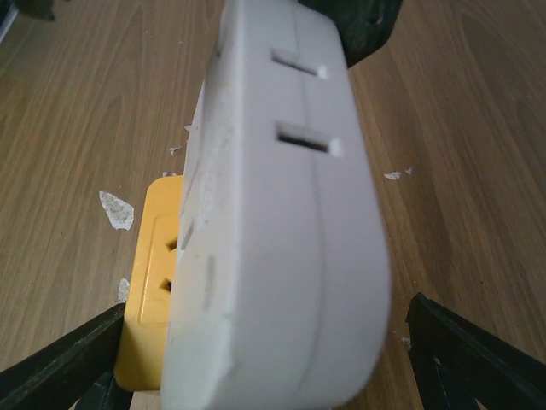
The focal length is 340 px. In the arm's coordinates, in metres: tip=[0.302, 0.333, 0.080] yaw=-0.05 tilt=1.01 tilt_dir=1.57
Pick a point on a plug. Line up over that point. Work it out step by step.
Plug: at (281, 231)
Where the gripper would land: (276, 321)
Gap right in the image ≈ 0.006 m
Gap up in the image ≈ -0.002 m
Image right, in the arm's axes = (cos(yaw), sin(yaw)) = (cos(-0.05), sin(-0.05)) = (0.999, -0.050)
Image up, in the arm's axes = (-sin(yaw), cos(yaw)) = (0.050, 0.999)
Move = gap right × image right + gap up × image up = 0.006 × (0.999, -0.050) + (-0.002) × (0.050, 0.999) = (0.006, -0.002) m
Target = tip + move = (0.302, 0.333) + (0.006, -0.002) = (0.308, 0.331) m
Distance to move = √(0.006² + (-0.002)²) = 0.006 m
Lined up before the move (within 0.02 m)? 0.006 < 0.02, so yes
